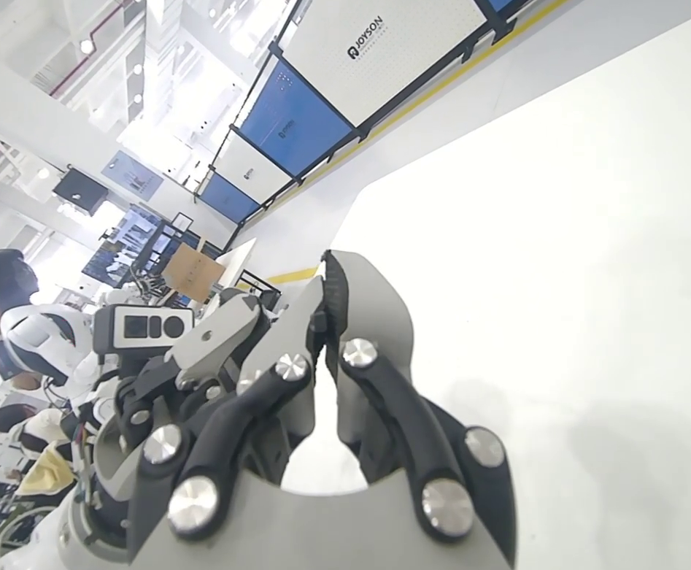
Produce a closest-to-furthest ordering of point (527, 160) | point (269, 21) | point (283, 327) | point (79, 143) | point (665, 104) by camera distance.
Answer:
point (283, 327), point (665, 104), point (527, 160), point (79, 143), point (269, 21)

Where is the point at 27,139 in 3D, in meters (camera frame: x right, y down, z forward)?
(-3.783, -1.736, 3.712)

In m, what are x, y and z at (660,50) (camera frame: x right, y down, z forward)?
(0.290, -0.216, 0.309)

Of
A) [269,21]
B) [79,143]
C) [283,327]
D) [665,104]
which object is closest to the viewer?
[283,327]

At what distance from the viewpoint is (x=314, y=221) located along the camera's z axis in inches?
109.21

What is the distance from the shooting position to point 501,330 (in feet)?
0.926

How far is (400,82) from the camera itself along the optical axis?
2493 millimetres

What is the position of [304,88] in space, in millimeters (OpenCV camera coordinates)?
(-342, -1729, 2849)

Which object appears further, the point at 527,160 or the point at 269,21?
the point at 269,21

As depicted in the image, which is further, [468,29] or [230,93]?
[230,93]

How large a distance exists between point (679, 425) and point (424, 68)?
8.963ft

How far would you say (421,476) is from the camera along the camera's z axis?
0.063 meters

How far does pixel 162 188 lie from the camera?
4573 millimetres

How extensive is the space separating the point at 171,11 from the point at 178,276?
4881 mm

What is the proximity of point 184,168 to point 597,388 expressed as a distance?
581.4 centimetres

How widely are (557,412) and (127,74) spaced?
250.20 inches

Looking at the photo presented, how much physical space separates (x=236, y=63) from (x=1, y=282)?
4.716 metres

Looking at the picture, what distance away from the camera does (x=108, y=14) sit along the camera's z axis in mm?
4208

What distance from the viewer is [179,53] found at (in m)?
4.663

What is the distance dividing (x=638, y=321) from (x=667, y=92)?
8.40 inches

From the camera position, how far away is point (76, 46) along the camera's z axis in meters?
4.159

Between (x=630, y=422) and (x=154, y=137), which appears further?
(x=154, y=137)

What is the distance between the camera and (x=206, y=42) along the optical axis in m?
4.575
